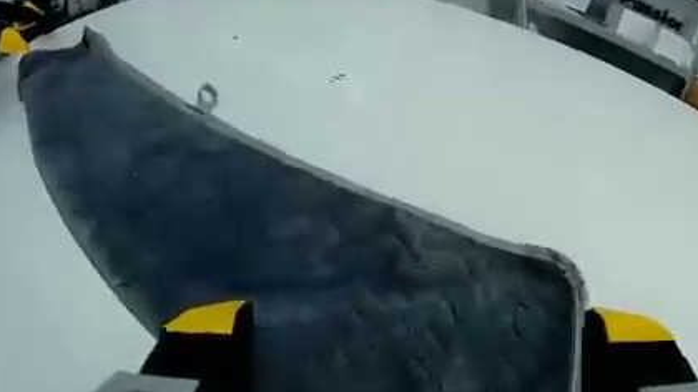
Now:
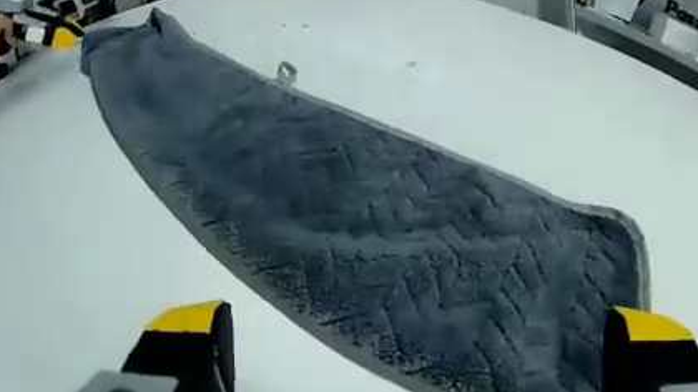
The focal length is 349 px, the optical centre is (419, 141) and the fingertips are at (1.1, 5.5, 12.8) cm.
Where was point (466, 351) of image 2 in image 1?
out of view
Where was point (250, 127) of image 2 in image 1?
[163, 168]
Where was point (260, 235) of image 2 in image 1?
[171, 298]
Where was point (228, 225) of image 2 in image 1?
[142, 286]
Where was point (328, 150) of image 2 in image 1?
[237, 194]
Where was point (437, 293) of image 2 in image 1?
[342, 363]
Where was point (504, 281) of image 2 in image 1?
[417, 344]
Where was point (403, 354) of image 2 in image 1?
out of view
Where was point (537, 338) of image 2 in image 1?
out of view
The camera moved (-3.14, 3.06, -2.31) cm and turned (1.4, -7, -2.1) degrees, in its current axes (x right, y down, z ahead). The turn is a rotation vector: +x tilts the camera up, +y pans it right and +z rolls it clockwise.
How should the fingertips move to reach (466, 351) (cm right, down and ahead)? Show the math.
Match in image 1: out of view, so can't triangulate
Depth ~ 13.7 cm
Right of the camera ~ 2.1 cm
Down from the camera ~ 9.6 cm
From the fingertips = (right, down, depth) - fingertips = (2.1, 9.6, 13.7) - (1.1, 5.5, 12.8) = (1.0, 4.1, 0.9) cm
Between the fingers? no
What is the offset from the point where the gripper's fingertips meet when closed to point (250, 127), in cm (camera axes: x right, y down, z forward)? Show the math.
Match in image 1: (163, 168)
Lens distortion: too large to triangulate
Depth ~ 25.3 cm
Right of the camera ~ -13.4 cm
Down from the camera ~ -1.1 cm
From the fingertips = (right, down, depth) - fingertips = (-13.4, -1.1, 25.3) - (1.1, 5.5, 12.8) = (-14.5, -6.6, 12.5) cm
Between the fingers? no
